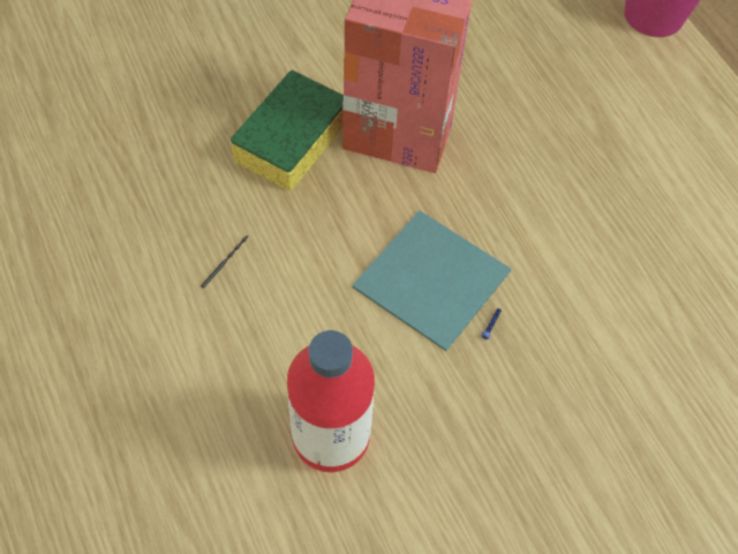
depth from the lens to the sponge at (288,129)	36.0 inches.
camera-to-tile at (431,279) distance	34.4 inches.
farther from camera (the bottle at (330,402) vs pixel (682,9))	Pixel (682,9).
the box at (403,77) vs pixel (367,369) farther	The box at (403,77).
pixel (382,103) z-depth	34.4 inches.
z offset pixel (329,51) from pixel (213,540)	10.1 inches.
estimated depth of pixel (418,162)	36.6 inches.
